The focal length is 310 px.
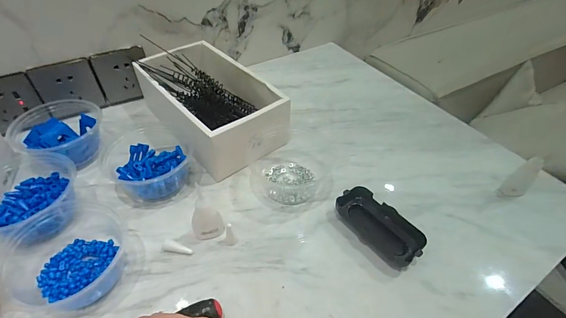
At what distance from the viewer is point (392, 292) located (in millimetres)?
344

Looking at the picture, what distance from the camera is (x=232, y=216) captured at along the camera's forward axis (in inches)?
15.97

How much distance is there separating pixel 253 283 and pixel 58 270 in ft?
0.69

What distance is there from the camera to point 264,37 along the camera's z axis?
0.65 m

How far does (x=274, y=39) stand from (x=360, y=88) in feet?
0.71

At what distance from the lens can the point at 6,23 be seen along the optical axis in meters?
0.43

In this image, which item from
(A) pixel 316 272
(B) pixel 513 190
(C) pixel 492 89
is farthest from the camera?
(C) pixel 492 89

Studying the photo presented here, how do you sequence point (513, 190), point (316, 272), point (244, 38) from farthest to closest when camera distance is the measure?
point (244, 38) > point (513, 190) > point (316, 272)

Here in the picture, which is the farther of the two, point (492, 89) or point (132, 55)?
point (492, 89)

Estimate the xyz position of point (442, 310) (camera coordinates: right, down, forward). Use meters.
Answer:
(0.168, 0.160, 0.328)

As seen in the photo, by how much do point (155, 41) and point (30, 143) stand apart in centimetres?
24.4

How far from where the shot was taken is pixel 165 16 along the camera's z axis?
52.5 centimetres

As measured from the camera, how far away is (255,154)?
461 millimetres

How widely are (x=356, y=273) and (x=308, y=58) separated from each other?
19.55 inches

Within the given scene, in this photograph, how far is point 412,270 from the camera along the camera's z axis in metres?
0.36

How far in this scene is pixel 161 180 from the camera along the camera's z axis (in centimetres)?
39.5

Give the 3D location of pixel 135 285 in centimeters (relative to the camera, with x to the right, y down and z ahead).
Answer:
(-16.2, 13.9, 34.2)

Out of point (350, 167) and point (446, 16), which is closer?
point (350, 167)

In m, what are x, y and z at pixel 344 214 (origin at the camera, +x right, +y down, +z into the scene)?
(0.081, 0.073, 0.405)

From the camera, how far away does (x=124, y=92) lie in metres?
0.55

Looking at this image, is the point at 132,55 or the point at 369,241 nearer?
the point at 369,241

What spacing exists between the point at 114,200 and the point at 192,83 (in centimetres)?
21.7

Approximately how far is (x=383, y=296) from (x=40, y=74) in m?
0.57
